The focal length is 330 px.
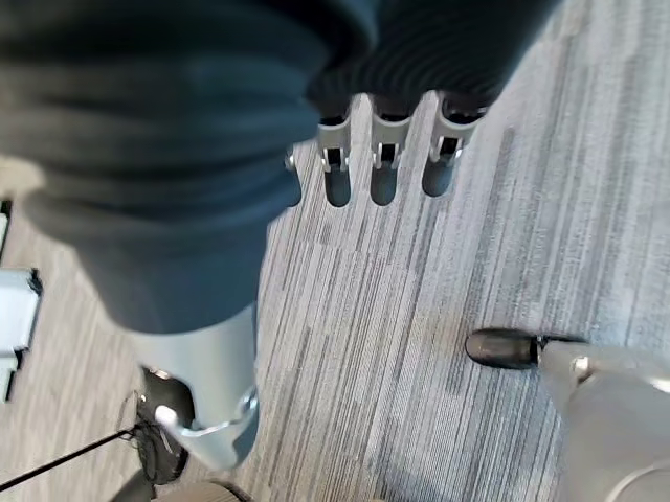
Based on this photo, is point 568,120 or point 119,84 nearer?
point 119,84

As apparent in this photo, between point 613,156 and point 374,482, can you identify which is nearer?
point 613,156

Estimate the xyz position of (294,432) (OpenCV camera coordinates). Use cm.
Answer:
(-6.4, 39.4, 79.6)

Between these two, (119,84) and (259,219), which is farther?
(259,219)

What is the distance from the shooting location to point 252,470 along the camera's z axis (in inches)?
33.64

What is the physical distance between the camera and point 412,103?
0.360 feet

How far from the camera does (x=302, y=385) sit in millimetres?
807

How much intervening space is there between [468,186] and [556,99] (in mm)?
197

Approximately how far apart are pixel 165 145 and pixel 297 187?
29 millimetres

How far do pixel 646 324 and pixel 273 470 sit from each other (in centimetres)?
79.4

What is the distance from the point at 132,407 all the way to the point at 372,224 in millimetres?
1154

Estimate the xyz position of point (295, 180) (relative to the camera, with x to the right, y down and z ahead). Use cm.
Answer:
(-0.5, -1.8, 6.8)

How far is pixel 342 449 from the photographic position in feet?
2.360

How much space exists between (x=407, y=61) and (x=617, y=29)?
0.764 m

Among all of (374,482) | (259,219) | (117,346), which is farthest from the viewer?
(117,346)

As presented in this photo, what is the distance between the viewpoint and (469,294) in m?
0.618

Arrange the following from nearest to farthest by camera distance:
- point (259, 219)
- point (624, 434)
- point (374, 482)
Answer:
point (259, 219) → point (624, 434) → point (374, 482)

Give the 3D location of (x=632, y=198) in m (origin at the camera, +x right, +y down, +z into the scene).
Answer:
(0.480, -0.108, 0.512)

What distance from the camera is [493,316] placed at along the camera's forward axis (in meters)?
0.594

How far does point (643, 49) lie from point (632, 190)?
0.235 metres

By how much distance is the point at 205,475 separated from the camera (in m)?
0.958

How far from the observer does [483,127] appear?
643 millimetres

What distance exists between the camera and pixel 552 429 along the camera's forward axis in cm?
53.2
